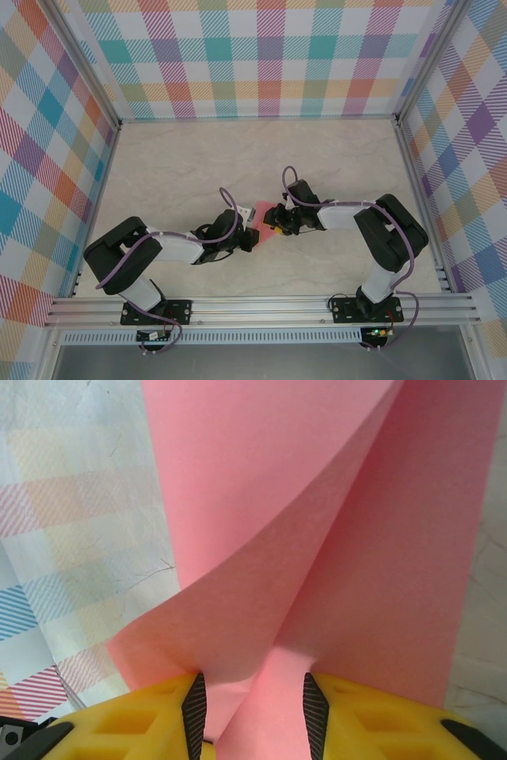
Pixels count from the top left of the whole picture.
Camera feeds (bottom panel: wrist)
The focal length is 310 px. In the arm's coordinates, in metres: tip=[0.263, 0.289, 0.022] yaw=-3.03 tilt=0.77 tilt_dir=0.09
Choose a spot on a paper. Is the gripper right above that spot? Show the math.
Paper: at (317, 538)
Spot straight below the gripper: (280, 667)
Offset right in the image ≈ 0.011 m
Offset up in the image ≈ 0.047 m
Image right, in the arm's axes = (cos(yaw), sin(yaw)) = (cos(-3.03), sin(-3.03)) = (-0.994, -0.111)
Image up, in the arm's axes = (-sin(yaw), cos(yaw)) = (0.111, -0.994)
Move = offset right · image right + offset up · image up = 0.011 · (-0.994, -0.111) + 0.047 · (0.111, -0.994) = (-0.006, -0.048) m
Goal = tip + move = (0.263, 0.289) + (-0.006, -0.048) = (0.257, 0.241) m
Length of the move = √((-0.006)² + (-0.048)²) = 0.048 m
Lined up (within 0.02 m)? 0.048 ≥ 0.02, so no
